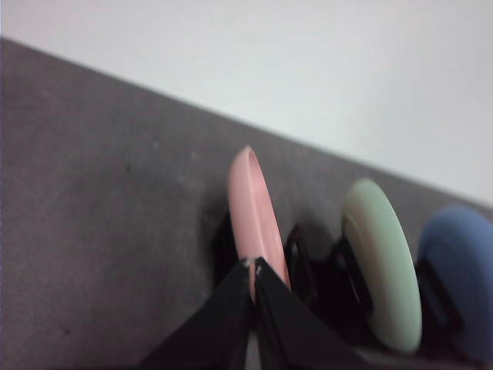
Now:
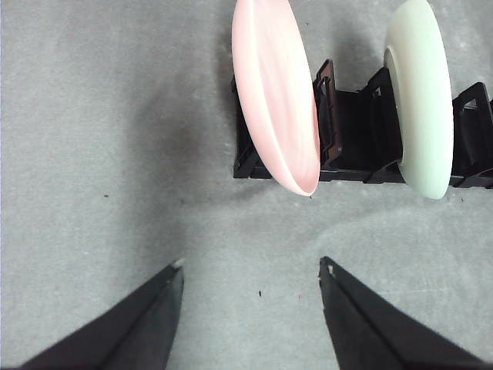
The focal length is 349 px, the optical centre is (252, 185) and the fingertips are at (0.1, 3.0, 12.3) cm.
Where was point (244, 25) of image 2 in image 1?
[243, 174]
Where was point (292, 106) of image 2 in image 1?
[269, 254]
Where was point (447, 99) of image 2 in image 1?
[407, 252]
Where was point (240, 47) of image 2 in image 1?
[238, 189]
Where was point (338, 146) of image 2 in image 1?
[314, 291]
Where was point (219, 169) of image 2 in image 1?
[191, 315]
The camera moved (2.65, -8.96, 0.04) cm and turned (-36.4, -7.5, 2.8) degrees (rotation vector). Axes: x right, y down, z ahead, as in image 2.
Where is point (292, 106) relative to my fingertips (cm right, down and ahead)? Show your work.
Same point in image 1: (269, 254)
Lens distortion: small
Corrected for the turn = (269, 254) rotated by (36.4, 7.5, -2.8) degrees = (318, 17)
Parallax in y = 17 − 106 = -89 px
Pixels from centre = 17 − 185 = -168 px
Depth = (focal length × move down − pixels from centre × move ahead) / parallax = (349 × (-8.96) − (-168) × 0.04) / (-89) = (-3127.04 − (-6.72)) / (-89) = -3120.32 / (-89) = 35.1 cm
Right of the camera = (x − centre x) × depth / focal length = (292 − 252) × 35.1 / 349 = 4.0 cm
Down from the camera = (y − centre y) × depth / focal length = (106 − 185) × 35.1 / 349 = -7.9 cm
Offset = (right, down, depth) − fingertips = (4.0, -7.9, 35.1) − (0.1, 3.0, 12.3) = (3.9, -10.9, 22.8) cm
Between the fingers? no
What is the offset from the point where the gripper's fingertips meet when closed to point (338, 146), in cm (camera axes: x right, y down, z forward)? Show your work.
Same point in image 1: (314, 291)
Lens distortion: small
Corrected for the turn = (314, 291) rotated by (36.4, 7.5, -2.8) degrees = (365, 56)
Parallax in y = 56 − 146 = -90 px
Pixels from centre = 56 − 185 = -129 px
Depth = (focal length × move down − pixels from centre × move ahead) / parallax = (349 × (-8.96) − (-129) × 0.04) / (-90) = (-3127.04 − (-5.16)) / (-90) = -3121.88 / (-90) = 34.7 cm
Right of the camera = (x − centre x) × depth / focal length = (338 − 252) × 34.7 / 349 = 8.6 cm
Down from the camera = (y − centre y) × depth / focal length = (146 − 185) × 34.7 / 349 = -3.9 cm
Offset = (right, down, depth) − fingertips = (8.6, -3.9, 34.7) − (0.1, 3.0, 12.3) = (8.5, -6.9, 22.4) cm
Between the fingers? no
